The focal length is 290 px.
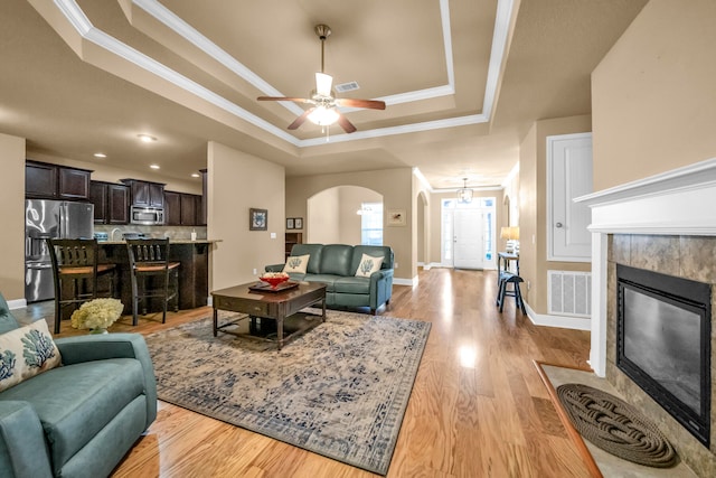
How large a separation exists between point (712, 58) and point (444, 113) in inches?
119

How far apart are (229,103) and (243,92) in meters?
0.45

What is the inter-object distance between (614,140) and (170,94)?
4322 millimetres

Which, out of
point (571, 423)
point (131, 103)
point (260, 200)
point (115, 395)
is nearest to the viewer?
point (115, 395)

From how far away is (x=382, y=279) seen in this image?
411cm

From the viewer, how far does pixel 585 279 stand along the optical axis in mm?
3521

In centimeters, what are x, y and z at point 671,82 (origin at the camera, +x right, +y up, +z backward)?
(179, 89, -163)

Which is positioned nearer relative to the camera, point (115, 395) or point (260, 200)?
point (115, 395)

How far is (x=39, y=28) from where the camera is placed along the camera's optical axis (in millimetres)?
2152

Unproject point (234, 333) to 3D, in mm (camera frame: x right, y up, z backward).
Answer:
(-1325, -1007, -3059)

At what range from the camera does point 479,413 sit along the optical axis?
6.09 feet

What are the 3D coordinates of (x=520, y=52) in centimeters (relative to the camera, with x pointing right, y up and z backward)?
(137, 157, -240)

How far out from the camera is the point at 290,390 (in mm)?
2102

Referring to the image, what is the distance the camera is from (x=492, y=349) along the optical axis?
2.87 metres

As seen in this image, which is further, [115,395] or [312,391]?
[312,391]

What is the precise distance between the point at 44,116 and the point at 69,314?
264cm

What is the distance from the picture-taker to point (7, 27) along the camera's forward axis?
2.13 metres

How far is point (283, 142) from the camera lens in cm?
519

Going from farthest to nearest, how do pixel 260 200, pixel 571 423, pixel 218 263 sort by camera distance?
pixel 260 200 > pixel 218 263 > pixel 571 423

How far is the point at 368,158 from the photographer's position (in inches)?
225

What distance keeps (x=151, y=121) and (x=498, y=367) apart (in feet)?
16.5

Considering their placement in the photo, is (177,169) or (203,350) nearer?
(203,350)

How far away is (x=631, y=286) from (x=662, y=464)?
3.54ft
